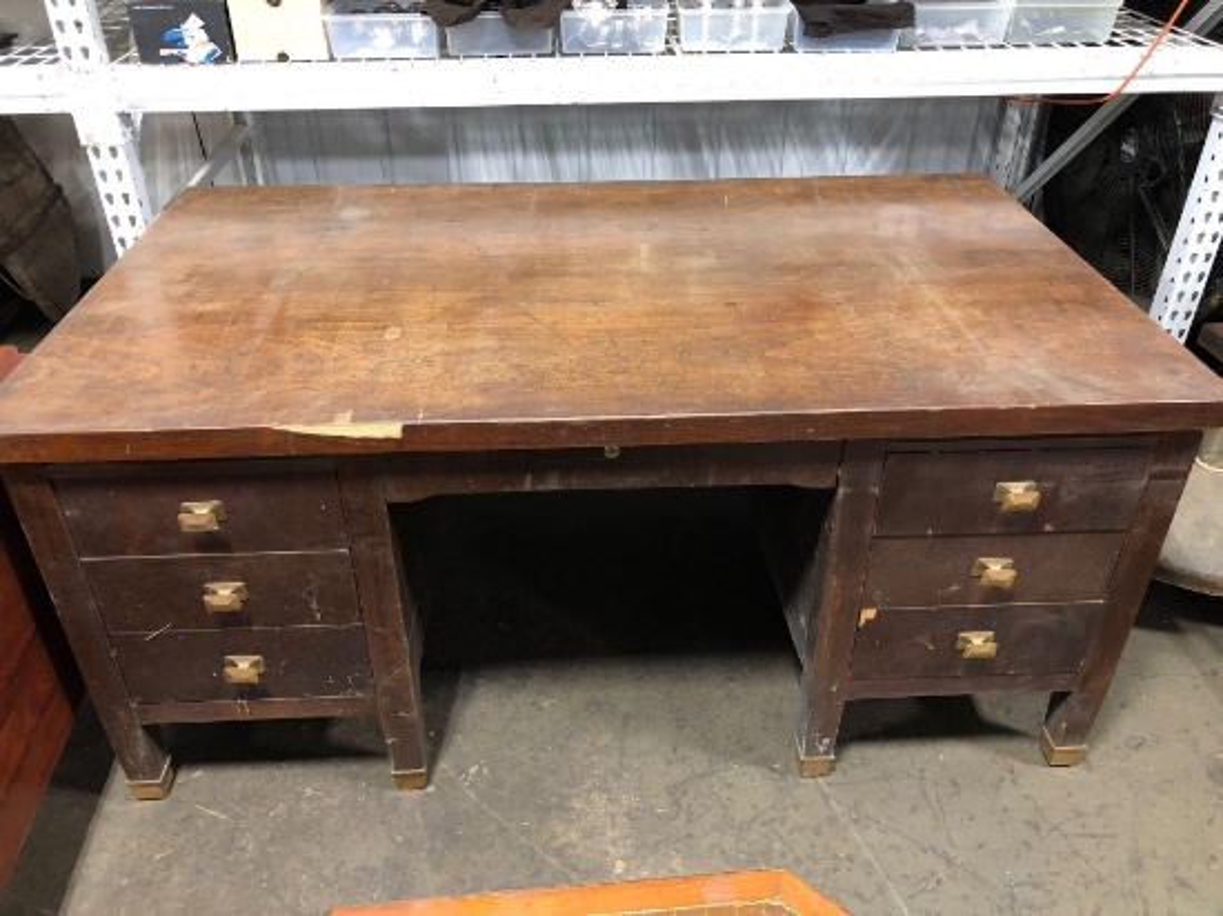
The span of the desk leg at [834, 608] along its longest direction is 56 centimeters.
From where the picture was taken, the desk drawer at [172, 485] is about 220 centimeters away.
